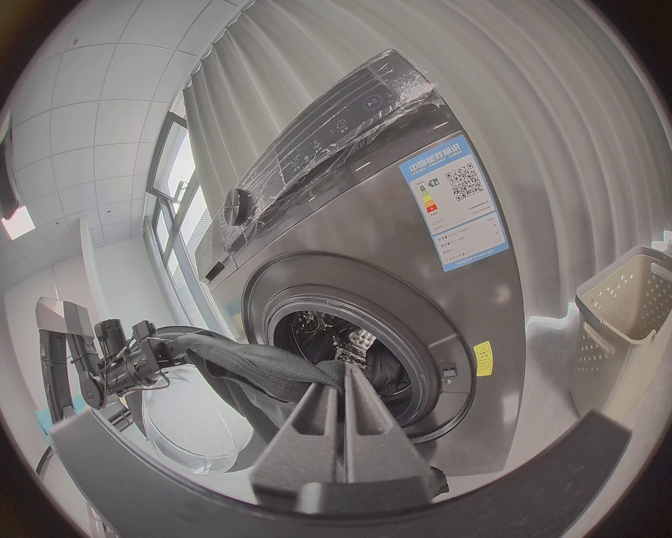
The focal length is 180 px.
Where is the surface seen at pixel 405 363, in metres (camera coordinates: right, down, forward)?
(0.091, 0.127, 0.216)

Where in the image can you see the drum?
(328,343)

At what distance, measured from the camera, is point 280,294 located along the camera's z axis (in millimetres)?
293

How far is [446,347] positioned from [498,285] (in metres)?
0.094

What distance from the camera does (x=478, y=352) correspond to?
0.530ft

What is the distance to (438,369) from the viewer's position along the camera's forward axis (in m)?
0.199

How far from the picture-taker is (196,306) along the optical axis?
2.195m

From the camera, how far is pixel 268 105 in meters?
0.694

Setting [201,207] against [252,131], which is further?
[201,207]

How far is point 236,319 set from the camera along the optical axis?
0.397 metres

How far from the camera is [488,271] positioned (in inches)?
5.47

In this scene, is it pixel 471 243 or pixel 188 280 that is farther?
pixel 188 280

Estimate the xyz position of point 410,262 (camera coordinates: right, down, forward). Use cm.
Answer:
(7.2, -0.6, 17.3)

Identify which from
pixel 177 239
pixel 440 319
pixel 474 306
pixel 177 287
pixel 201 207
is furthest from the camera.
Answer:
pixel 177 287

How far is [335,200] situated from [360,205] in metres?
0.028

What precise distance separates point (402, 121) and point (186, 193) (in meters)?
2.429

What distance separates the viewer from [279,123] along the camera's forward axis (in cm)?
70.8

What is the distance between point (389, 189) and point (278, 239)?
0.156 m

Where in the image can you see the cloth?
(266, 365)
